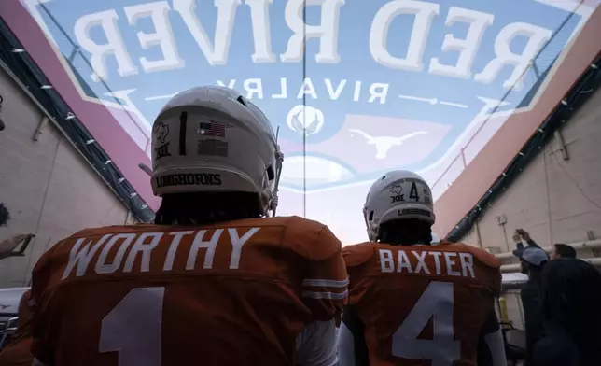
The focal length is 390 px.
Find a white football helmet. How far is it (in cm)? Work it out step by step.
Pixel: (215, 146)
Opposite edges: (152, 127), (281, 167)
Span in pixels = sqrt((281 - 152)**2 + (167 - 127)**2) = 135 px
True span ~ 28.2 cm
Depth = focal length * true span / span in pixels = 390 * 28.2 / 135 = 81.5 cm
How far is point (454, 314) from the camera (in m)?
1.13
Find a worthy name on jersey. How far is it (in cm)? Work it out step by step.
Pixel: (146, 250)
Opposite edges: (68, 261), (257, 232)
Span in pixels = sqrt((257 - 68)**2 + (261 - 232)**2) = 191 px
True span ~ 31.9 cm
Depth = focal length * true span / span in pixels = 390 * 31.9 / 191 = 65.1 cm
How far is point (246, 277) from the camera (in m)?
0.62
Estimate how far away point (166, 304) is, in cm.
60.1
